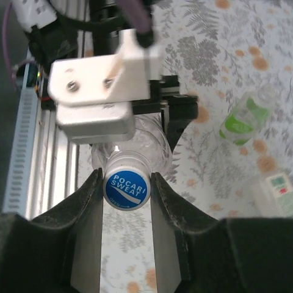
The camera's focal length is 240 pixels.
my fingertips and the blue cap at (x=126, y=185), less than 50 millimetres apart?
Yes
